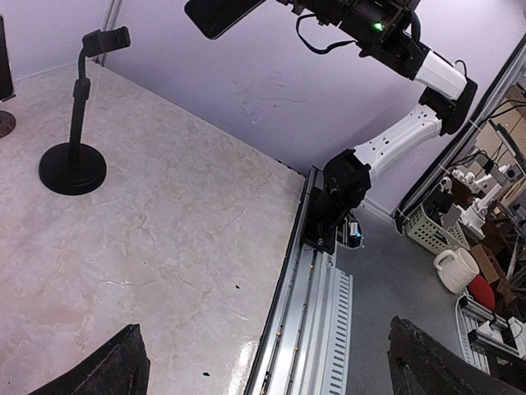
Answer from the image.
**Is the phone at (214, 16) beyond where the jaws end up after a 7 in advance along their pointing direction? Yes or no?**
Yes

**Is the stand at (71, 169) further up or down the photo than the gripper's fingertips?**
The stand at (71, 169) is further up in the photo.

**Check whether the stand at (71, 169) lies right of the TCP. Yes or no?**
No

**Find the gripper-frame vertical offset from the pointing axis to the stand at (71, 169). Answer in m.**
The gripper's vertical error to the stand at (71, 169), expressed in its own frame, is 0.035 m down.

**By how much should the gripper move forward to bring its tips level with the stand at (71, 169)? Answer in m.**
Projected onto the approach axis, the distance from the fingertips to the stand at (71, 169) comes to 0.287 m.

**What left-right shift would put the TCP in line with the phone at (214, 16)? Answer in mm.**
The left/right displacement of the phone at (214, 16) relative to the tool tip is 61 mm to the left.

